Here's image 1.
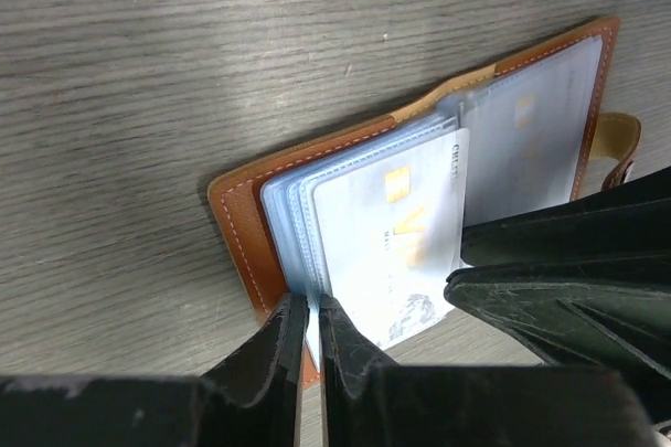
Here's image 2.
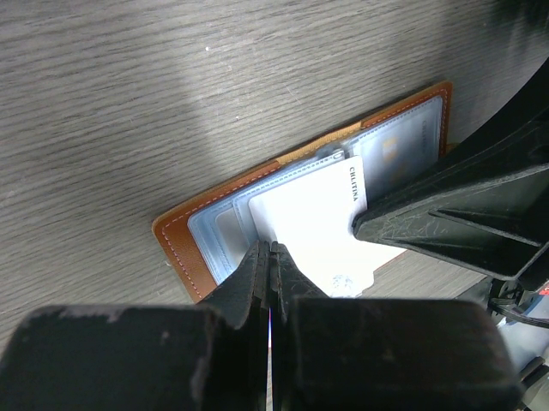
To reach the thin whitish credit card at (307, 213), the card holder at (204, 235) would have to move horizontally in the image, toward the right.
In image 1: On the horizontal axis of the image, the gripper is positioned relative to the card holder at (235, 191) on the right.
